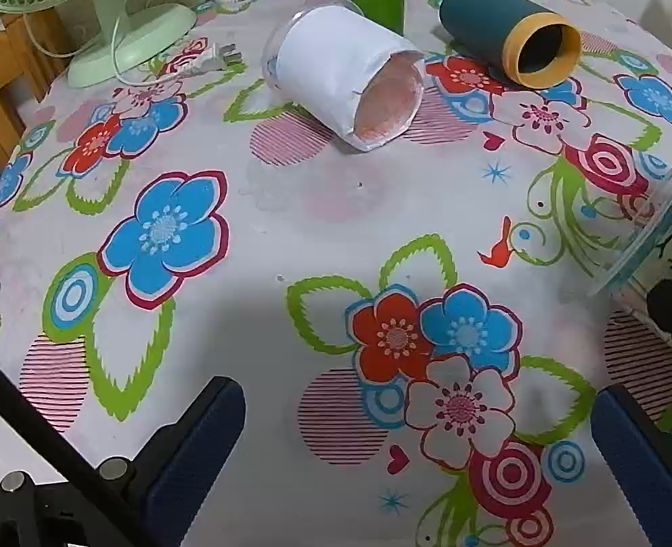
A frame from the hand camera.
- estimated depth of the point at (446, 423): 5.6 inches
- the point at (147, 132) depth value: 11.0 inches
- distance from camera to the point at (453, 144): 8.8 inches
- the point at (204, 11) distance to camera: 17.1 inches
